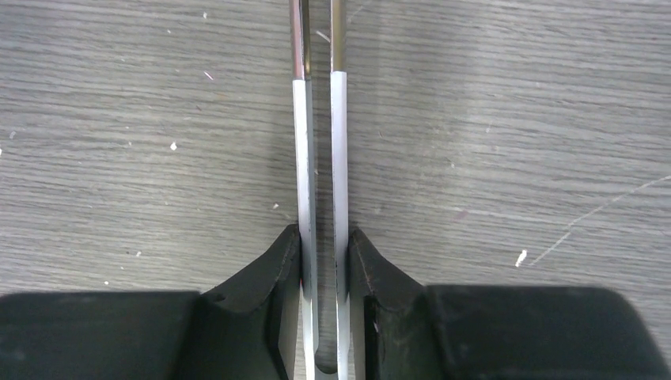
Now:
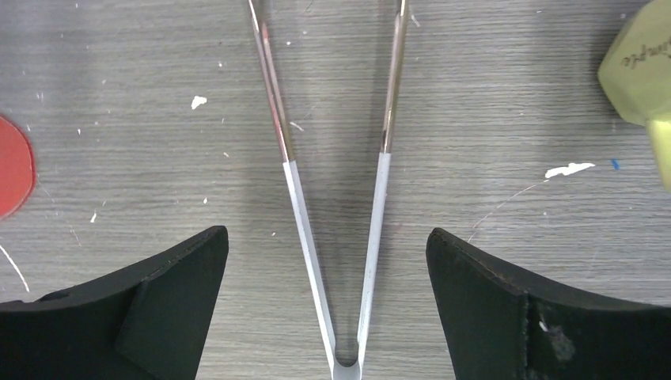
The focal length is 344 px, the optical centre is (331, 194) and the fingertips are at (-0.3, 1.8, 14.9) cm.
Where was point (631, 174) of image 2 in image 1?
out of view
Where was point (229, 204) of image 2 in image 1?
[211, 156]
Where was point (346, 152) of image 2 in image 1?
[404, 92]
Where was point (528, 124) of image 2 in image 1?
out of view
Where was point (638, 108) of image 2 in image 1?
out of view
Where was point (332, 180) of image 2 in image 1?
[374, 134]
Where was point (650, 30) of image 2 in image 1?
out of view
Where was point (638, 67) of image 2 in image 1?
out of view
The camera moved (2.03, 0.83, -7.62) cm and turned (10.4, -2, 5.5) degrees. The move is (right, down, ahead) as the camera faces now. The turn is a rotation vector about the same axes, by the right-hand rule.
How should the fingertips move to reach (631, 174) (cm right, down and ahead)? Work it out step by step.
Same point in image 1: out of view, so can't triangulate
Depth by eye ≈ 20.6 cm
Right of the camera ≈ 18.3 cm
Down from the camera ≈ -1.2 cm
From the fingertips = (right, down, depth) - fingertips = (18.3, -1.2, 20.6) - (-0.3, 1.8, 14.9) = (18.6, -3.0, 5.7) cm
Would closing now pinch that exact spot? no
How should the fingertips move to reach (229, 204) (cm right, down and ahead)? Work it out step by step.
Same point in image 1: (211, 156)
Lens distortion: small
Corrected for the turn = (211, 156) rotated by (-10.4, 2, -5.5) degrees = (224, 230)
Parallax in y = 230 - 204 = 26 px
Pixels from centre = 230 - 194 = 36 px
Depth = (focal length × move down - pixels from centre × move ahead) / parallax = (344 × 0.83 - 36 × (-7.62)) / 26 = (285.52 - (-274.32)) / 26 = 559.84 / 26 = 21.5 cm
Right of the camera = (x - centre x) × depth / focal length = (229 - 331) × 21.5 / 344 = -6.4 cm
Down from the camera = (y - centre y) × depth / focal length = (204 - 194) × 21.5 / 344 = 0.6 cm
From the fingertips = (right, down, depth) - fingertips = (-6.4, 0.6, 21.5) - (-0.3, 1.8, 14.9) = (-6.1, -1.2, 6.6) cm
Would closing now pinch that exact spot? no
